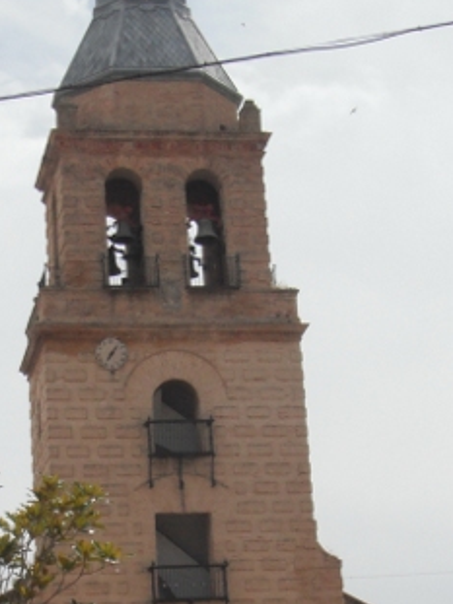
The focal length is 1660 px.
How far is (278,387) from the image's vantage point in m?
31.9

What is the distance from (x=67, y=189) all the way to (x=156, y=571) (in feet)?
25.2

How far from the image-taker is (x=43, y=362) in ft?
102

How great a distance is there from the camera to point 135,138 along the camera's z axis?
32.7 metres

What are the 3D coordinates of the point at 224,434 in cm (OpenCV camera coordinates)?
(-4, 250, 3133)

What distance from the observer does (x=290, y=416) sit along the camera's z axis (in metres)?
31.8

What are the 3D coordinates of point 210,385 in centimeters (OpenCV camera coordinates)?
(-30, 159, 3159)

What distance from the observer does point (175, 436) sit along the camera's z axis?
31.6 meters

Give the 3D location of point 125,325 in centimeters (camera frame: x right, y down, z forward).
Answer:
(-192, 44, 3142)

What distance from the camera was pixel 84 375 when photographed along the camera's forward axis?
31056 mm

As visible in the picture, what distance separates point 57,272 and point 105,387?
9.22ft

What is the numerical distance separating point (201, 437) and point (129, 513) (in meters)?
2.16

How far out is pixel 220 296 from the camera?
32196mm

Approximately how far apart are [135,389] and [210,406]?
150 centimetres

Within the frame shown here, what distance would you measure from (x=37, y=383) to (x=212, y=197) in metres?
5.22

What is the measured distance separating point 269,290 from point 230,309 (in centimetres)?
94

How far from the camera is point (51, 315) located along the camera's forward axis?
31.2 m

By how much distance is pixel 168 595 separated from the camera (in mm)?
30295
